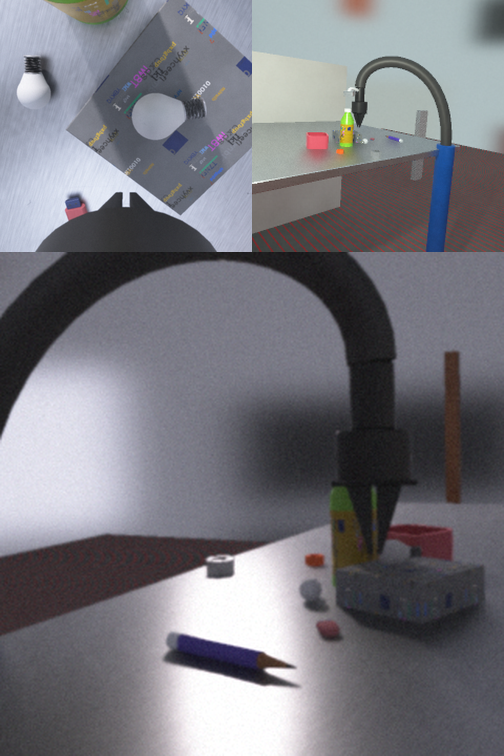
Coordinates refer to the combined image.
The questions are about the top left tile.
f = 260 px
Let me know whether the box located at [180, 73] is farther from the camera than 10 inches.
No
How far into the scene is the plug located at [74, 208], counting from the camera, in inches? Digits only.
9.9
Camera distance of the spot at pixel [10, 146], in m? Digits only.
0.239
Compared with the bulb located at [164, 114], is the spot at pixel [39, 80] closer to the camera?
No
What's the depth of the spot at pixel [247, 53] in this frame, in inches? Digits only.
8.4
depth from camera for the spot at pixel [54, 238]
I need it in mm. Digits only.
86
